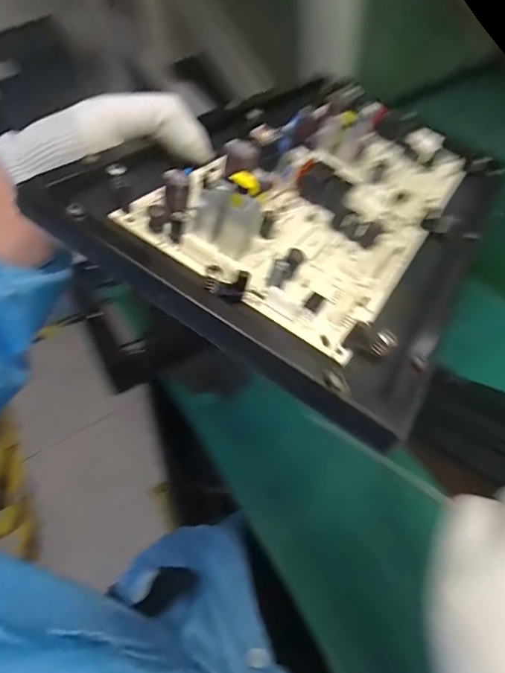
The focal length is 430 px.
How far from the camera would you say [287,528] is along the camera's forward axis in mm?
352

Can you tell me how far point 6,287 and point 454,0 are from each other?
706 mm

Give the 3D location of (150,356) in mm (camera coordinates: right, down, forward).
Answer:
(-110, 21, 465)

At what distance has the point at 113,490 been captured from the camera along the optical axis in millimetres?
1222

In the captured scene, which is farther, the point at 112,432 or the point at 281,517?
the point at 112,432

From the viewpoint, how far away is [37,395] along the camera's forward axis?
1.241m

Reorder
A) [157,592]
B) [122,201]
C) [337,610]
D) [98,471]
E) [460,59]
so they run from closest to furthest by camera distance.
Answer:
[122,201] < [337,610] < [157,592] < [460,59] < [98,471]

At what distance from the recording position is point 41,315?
0.280 metres

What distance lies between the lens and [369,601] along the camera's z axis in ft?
1.048

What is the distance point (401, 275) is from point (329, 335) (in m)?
0.074

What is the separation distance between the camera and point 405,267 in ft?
0.795

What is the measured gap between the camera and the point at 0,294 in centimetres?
25.7

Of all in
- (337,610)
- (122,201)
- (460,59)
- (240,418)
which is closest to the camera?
(122,201)

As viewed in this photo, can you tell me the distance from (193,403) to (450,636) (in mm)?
313

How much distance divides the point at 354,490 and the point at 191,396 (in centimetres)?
18.1

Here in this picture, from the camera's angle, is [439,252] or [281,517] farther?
[281,517]

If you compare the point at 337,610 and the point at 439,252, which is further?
the point at 337,610

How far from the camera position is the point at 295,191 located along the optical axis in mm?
257

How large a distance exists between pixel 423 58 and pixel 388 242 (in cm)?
56.3

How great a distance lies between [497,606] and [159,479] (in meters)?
1.111

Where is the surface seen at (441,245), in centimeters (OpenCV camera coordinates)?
(11.6, -5.6, 26.2)

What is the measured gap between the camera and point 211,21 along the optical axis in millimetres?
810

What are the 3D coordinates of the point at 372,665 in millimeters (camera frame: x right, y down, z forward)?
(84, 230, 297)
